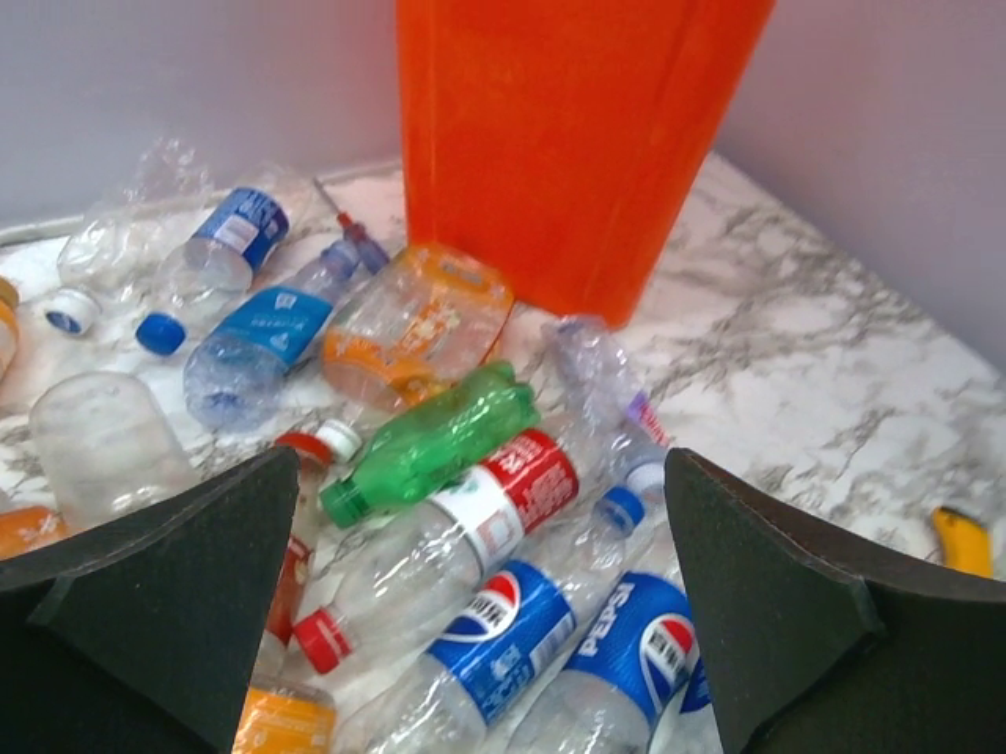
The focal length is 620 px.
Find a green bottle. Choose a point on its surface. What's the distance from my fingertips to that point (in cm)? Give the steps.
Where the fingertips would meet: pixel (480, 462), depth ≈ 14.9 cm
Green bottle: pixel (456, 428), depth ≈ 41.4 cm
Ahead = object depth - fingertip depth = 41.4 - 14.9 = 26.5 cm
Right of the fingertips ≈ -2.8 cm
Down from the fingertips ≈ 1.0 cm
Total distance = √(ahead² + right² + down²) = √(26.5² + (-2.8)² + 1.0²) = 26.7 cm
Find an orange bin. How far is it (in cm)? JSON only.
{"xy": [560, 118], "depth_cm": 43.4}
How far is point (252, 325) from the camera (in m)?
0.463
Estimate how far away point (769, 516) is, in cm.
9.9
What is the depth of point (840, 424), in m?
0.538
